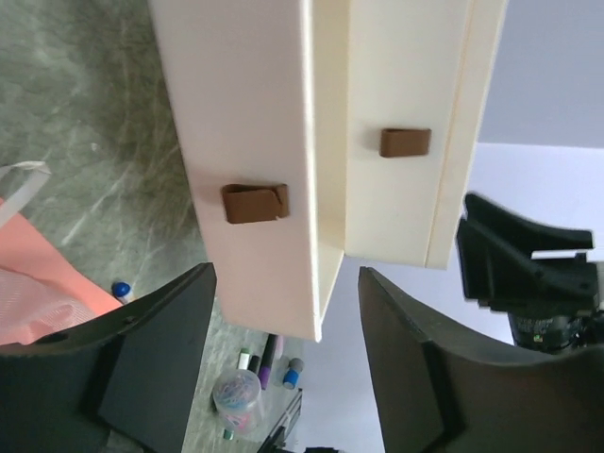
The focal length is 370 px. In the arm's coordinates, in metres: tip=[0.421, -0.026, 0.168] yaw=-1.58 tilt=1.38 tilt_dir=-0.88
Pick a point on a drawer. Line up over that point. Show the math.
Drawer: pixel (286, 90)
Where the gripper would land: (17, 246)
Error right in the picture: about 0.043 m
Error up in the picture: about 0.077 m
Picture right, in the arm's axes = (cos(yaw), sin(yaw)) = (cos(-1.58), sin(-1.58)) = (-0.009, -1.000)
Picture up, in the arm's axes = (-sin(yaw), cos(yaw)) = (1.000, -0.009)
Move = error right * picture right + error up * picture up = 0.043 * (-0.009, -1.000) + 0.077 * (1.000, -0.009) = (0.077, -0.044) m
New position = tip + move = (0.421, -0.026) + (0.077, -0.044) = (0.498, -0.070) m
Length of the move = sqrt(0.077^2 + (-0.044)^2) = 0.089 m
Lined up before the move (within 0.02 m)? 0.089 >= 0.02, so no
